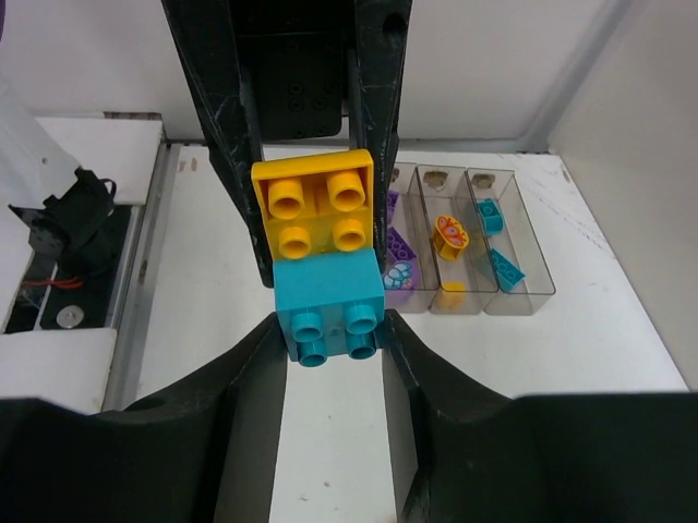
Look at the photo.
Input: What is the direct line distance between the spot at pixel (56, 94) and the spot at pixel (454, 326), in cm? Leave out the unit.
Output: 73.1
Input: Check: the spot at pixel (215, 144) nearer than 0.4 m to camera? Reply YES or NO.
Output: YES
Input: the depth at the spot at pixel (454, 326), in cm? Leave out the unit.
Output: 57.8
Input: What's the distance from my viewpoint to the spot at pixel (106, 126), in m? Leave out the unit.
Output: 0.712
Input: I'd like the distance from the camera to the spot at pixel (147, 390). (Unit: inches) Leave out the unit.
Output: 19.0
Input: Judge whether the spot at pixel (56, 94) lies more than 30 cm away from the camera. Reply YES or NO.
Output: YES
